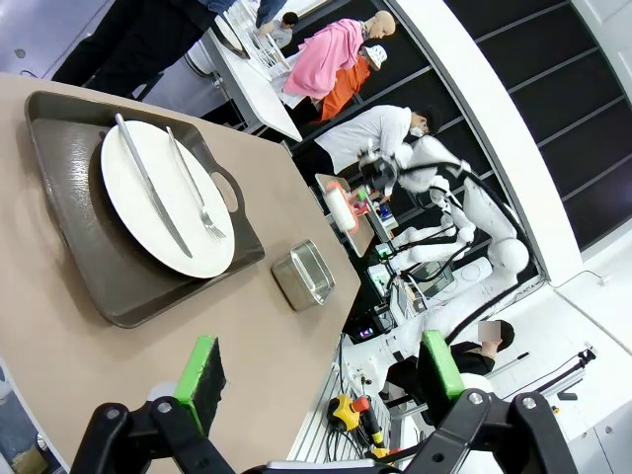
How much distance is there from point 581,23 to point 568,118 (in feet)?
5.085

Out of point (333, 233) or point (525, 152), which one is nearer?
point (333, 233)

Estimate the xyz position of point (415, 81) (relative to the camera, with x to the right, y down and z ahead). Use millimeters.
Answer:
(1433, -2311, 4669)

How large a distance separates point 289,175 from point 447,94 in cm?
436.1

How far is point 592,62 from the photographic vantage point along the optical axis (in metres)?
3.501

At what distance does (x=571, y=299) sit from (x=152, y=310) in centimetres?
475.6

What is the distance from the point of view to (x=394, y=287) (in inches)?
98.54

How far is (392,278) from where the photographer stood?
2321 mm

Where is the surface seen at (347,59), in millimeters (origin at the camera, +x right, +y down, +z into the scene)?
(197, -1134, 2029)

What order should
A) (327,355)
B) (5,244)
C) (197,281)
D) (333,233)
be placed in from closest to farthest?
1. (5,244)
2. (197,281)
3. (327,355)
4. (333,233)

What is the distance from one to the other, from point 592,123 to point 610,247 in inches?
69.41

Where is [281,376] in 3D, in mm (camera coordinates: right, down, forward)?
(-52, 211, 536)

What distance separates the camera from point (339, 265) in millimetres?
1161

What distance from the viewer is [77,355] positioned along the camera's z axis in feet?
0.832

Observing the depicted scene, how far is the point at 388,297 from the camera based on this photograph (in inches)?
90.32

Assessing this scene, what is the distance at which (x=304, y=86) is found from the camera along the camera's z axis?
2.014 metres

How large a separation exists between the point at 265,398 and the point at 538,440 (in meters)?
0.446

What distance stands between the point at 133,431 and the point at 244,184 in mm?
734

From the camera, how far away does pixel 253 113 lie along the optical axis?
4.526ft

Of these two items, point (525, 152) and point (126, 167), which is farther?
point (525, 152)

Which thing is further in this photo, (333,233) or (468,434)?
(333,233)

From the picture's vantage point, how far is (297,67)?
1965mm

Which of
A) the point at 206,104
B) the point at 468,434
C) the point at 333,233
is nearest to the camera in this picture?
the point at 468,434
